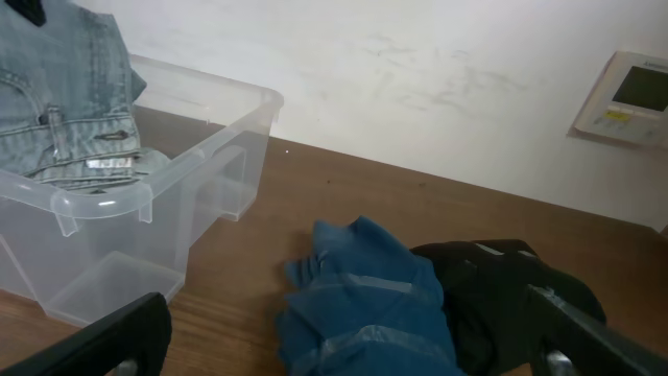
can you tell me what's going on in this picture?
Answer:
a robot gripper's view of a brown wooden surface with blue and black fabric items on it, a clear bin with light blue denim at the left, and a white wall behind.
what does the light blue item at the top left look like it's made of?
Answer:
denim fabric
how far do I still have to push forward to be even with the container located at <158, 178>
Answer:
Something like 10.8 centimetres.
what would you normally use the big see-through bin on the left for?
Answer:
it's normally used for storing or carrying things like clothes.
